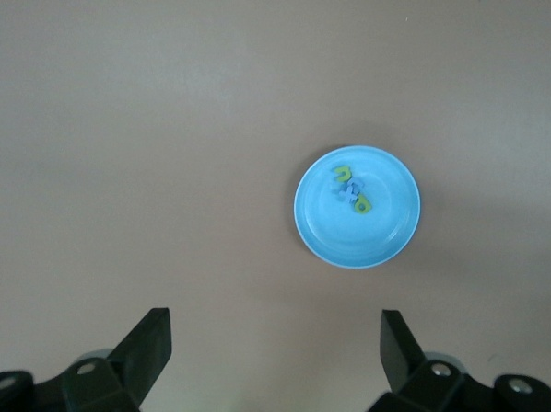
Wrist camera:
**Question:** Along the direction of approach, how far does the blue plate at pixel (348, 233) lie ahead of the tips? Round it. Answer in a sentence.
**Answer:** The approach depth from the fingertips to the blue plate at pixel (348, 233) is about 0.43 m.

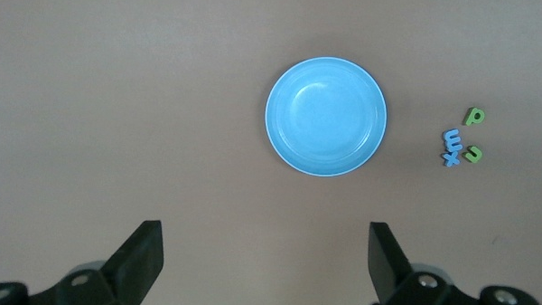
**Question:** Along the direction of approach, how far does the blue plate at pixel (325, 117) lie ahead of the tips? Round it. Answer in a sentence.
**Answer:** The approach depth from the fingertips to the blue plate at pixel (325, 117) is about 0.44 m.

